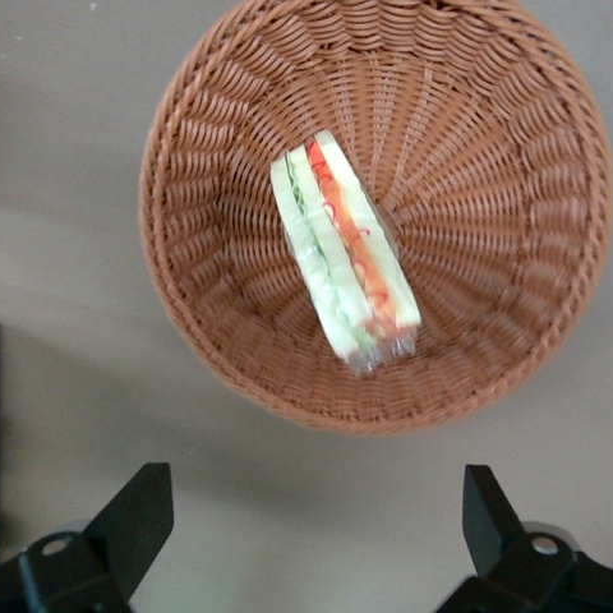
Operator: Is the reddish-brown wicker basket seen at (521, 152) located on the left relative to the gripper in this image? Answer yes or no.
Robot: no
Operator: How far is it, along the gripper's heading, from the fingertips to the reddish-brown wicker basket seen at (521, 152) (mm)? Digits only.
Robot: 189
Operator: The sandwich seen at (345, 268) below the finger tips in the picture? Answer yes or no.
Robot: no
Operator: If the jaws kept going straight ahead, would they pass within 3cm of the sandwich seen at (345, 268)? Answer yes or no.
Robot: no
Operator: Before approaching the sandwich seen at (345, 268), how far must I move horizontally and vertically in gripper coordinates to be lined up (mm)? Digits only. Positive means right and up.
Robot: 6, 59
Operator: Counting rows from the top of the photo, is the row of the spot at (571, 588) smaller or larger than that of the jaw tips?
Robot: larger
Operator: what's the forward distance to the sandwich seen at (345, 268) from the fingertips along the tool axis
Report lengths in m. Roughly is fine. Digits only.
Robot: 0.11
